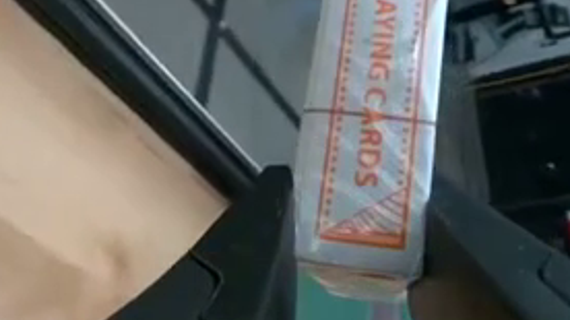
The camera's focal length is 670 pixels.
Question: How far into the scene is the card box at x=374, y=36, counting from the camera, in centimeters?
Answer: 9.6 centimeters

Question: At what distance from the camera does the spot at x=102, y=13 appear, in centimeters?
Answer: 33.1 centimeters

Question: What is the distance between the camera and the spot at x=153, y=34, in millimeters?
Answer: 1912 millimeters

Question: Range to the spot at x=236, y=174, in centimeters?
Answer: 42.9 centimeters

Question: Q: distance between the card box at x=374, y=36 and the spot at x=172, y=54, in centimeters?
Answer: 194.0 centimeters

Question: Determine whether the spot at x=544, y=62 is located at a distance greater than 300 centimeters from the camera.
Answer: yep

